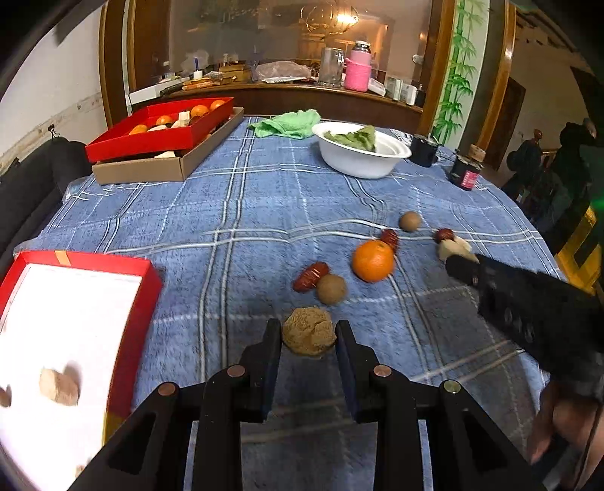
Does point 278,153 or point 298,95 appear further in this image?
point 298,95

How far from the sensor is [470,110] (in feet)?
1.951

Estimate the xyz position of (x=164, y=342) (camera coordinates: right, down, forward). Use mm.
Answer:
(-98, 53, 137)

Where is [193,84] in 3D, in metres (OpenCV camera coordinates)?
(-0.404, -0.672, 0.582)

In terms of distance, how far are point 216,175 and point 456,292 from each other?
32.4 cm

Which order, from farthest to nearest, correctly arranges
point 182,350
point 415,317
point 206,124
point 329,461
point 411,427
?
point 206,124 → point 415,317 → point 182,350 → point 329,461 → point 411,427

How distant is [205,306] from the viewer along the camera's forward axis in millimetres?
159

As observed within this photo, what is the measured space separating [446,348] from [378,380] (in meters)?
0.115

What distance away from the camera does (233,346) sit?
0.468 ft

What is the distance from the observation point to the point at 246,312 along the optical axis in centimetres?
16.0

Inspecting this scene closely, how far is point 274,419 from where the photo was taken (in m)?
0.115

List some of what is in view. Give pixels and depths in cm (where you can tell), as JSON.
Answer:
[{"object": "red tray", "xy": [132, 321], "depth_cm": 12.1}, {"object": "tan chunk", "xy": [59, 386]}]

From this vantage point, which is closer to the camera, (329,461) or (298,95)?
(329,461)

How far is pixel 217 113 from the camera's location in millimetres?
334

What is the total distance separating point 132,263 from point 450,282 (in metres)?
0.287

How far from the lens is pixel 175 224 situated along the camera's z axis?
0.216 metres

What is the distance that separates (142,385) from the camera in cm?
11.3

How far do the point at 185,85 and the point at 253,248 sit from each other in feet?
2.877
